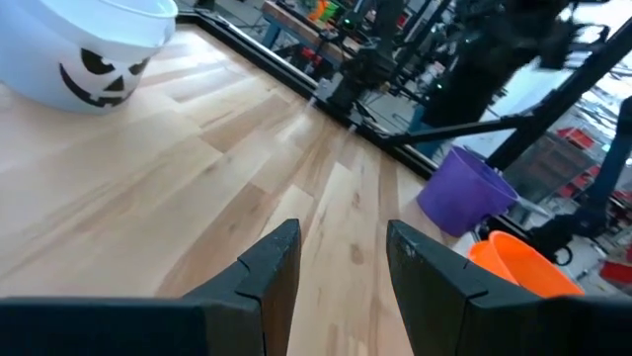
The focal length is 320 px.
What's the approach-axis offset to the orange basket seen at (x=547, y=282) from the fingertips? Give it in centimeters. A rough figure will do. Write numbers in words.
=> twenty centimetres
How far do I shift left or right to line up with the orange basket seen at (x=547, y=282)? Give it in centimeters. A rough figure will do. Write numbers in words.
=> right by twenty-five centimetres
